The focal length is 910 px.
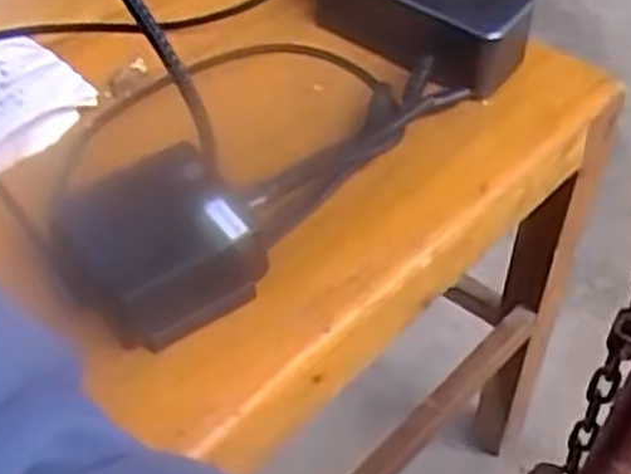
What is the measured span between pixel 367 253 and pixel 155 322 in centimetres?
11.5

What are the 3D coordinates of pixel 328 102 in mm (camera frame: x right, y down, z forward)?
(8, -81, 550)

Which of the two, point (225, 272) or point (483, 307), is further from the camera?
point (483, 307)

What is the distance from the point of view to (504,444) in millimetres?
849

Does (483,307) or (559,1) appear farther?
(559,1)

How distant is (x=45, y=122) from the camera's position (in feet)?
1.72

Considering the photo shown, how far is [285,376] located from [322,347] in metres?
0.02

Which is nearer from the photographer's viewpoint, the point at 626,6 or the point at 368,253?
the point at 368,253

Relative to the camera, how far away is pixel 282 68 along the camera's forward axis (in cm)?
57.1

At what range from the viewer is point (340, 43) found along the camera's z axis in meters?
0.57

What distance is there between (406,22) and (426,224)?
0.441ft

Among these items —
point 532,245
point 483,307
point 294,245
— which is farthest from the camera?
point 483,307

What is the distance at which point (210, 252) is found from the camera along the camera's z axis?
0.43m

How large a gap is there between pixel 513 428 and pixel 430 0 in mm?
455

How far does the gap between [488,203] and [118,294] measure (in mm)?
205

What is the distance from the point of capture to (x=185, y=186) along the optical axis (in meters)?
0.44

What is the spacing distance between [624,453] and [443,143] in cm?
23.8

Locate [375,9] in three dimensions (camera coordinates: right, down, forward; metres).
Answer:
(0.036, -0.136, 0.551)

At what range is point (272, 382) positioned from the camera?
1.386 ft

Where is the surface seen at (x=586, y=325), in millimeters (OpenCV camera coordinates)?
(284, 92, 947)

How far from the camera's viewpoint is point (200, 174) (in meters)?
0.44

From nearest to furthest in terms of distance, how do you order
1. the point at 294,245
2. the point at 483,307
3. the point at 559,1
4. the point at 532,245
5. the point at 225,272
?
the point at 225,272 < the point at 294,245 < the point at 532,245 < the point at 483,307 < the point at 559,1

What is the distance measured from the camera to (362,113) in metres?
0.54
